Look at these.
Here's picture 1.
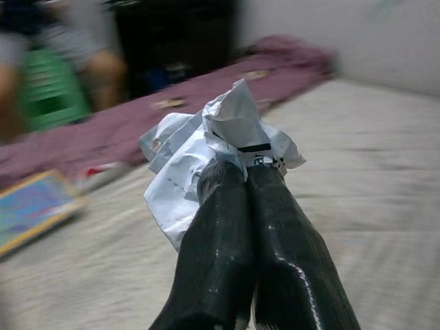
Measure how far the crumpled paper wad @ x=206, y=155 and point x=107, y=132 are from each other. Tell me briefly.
Straight line: 81.5 cm.
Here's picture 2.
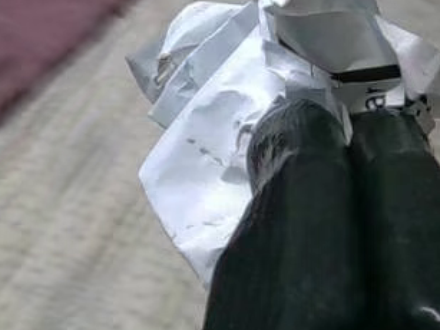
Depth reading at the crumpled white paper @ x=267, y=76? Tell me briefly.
10.2 cm.
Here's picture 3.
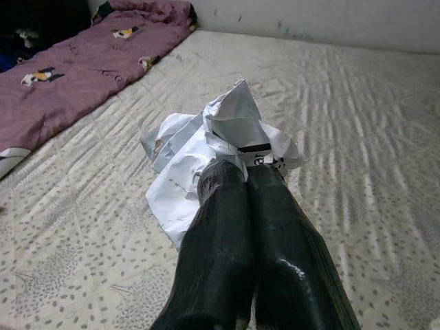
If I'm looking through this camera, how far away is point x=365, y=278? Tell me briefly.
Estimated at 43.6 cm.
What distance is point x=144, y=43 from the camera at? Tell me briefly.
That's 112.6 cm.
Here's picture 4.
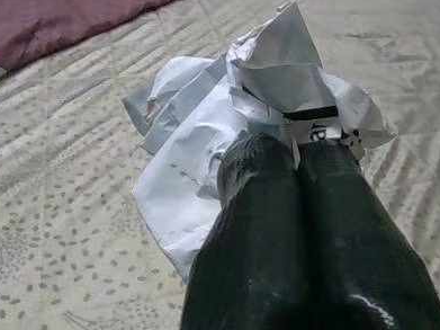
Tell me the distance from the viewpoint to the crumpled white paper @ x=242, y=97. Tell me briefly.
About 10.0 cm from the camera.
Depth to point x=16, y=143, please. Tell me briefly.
Estimated at 60.0 cm.
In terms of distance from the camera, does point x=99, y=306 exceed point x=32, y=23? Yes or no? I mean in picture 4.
No
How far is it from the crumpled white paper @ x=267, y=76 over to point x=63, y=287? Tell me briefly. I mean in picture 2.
43.5 cm
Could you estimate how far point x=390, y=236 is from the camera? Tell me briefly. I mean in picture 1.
Roughly 50.1 cm.
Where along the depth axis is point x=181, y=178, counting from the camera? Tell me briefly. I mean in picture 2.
Looks like 11.2 cm.
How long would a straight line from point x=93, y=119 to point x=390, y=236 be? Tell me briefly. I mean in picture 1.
Roughly 89.2 cm.
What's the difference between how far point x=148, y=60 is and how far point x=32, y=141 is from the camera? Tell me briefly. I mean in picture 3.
By about 36.6 cm.
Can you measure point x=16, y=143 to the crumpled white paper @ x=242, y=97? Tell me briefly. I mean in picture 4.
I get 56.6 cm.
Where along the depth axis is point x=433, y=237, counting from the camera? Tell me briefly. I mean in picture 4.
Roughly 52.9 cm from the viewpoint.
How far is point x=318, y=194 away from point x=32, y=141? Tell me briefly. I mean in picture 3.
My estimate is 65.2 cm.
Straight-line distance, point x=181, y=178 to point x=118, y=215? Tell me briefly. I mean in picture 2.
roughly 44.6 cm
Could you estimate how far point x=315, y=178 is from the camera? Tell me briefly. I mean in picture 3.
Point x=315, y=178 sits about 60.1 cm away.
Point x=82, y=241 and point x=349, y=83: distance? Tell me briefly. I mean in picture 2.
Approximately 46.6 cm.
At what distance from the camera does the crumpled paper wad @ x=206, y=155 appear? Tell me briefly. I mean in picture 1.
Looks like 10.1 cm.
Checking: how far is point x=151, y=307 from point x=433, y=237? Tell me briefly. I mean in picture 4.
I'd say 33.0 cm.
